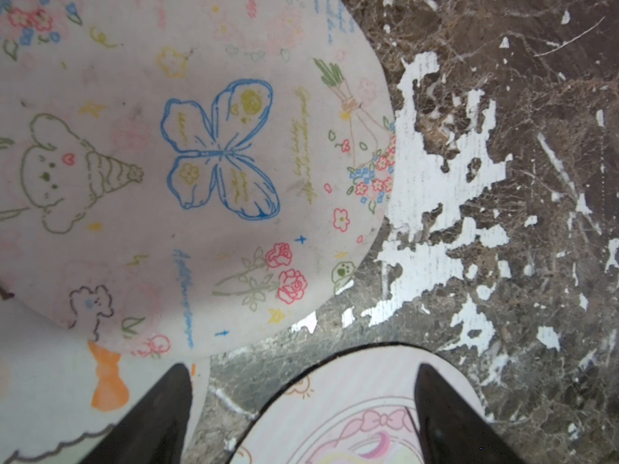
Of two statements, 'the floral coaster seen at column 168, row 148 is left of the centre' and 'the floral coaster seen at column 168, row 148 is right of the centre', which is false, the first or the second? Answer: the second
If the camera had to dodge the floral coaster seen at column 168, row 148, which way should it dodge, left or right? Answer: right
